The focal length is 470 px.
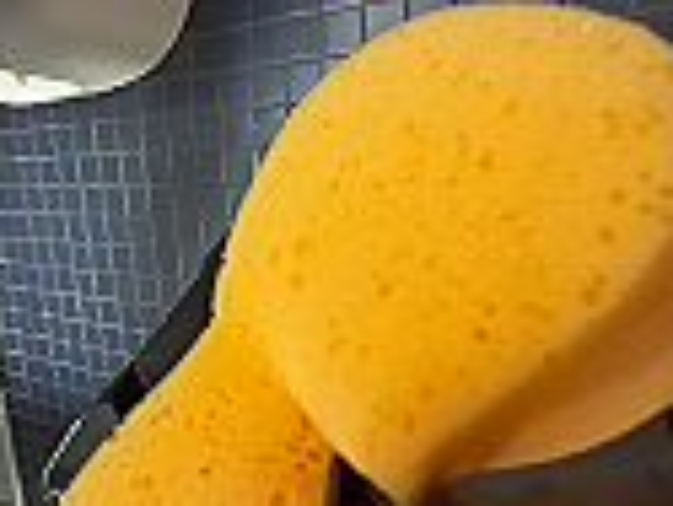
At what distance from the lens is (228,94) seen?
0.645 metres

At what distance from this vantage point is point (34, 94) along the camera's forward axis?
2.518 feet

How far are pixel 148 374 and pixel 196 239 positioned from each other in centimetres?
27.7

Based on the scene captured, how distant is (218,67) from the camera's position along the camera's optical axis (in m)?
0.644

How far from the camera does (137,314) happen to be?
81.0 cm

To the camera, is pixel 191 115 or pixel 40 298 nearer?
pixel 191 115

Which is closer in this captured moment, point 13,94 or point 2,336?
point 13,94

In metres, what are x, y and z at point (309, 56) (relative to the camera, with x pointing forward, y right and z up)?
(0.583, -0.034, 0.243)

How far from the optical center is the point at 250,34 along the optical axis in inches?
24.15

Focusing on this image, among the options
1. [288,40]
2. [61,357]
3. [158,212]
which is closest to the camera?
[288,40]

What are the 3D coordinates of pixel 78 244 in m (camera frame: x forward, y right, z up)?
(0.834, -0.481, 0.015)

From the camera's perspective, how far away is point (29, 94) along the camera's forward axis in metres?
0.771

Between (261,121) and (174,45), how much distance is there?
0.606 ft

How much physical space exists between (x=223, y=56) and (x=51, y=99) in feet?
1.143

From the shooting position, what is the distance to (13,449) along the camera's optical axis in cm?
108.9

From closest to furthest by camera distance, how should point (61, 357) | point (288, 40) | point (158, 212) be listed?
1. point (288, 40)
2. point (158, 212)
3. point (61, 357)

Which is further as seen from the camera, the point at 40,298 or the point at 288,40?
the point at 40,298

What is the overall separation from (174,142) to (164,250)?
17.6 cm

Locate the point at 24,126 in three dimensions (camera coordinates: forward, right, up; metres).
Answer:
(0.828, -0.583, 0.237)

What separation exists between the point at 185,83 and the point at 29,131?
0.382 metres

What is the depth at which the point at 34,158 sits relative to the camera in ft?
2.734

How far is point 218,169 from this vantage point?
67.7 centimetres

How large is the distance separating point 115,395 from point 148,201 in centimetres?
36.4
